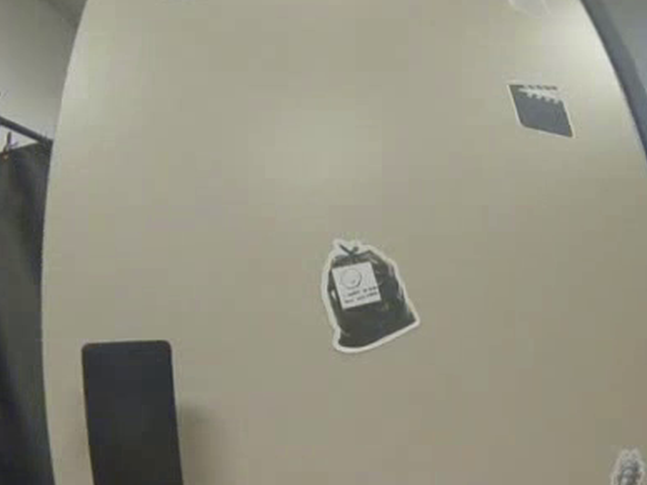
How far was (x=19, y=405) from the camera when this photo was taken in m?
0.887

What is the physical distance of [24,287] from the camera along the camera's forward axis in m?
1.041

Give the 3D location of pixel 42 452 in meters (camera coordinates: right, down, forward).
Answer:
(-0.530, 0.411, 0.843)

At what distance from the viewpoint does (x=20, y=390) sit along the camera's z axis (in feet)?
2.971

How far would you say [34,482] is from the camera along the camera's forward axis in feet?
2.652

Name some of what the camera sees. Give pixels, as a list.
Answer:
- tall pale grey cabinet door (362, 252)

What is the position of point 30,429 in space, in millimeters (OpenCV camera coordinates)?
(-559, 366, 865)

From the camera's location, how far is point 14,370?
92.7 cm

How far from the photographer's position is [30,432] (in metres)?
0.861

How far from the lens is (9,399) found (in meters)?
0.893

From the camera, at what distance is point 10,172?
1.247m
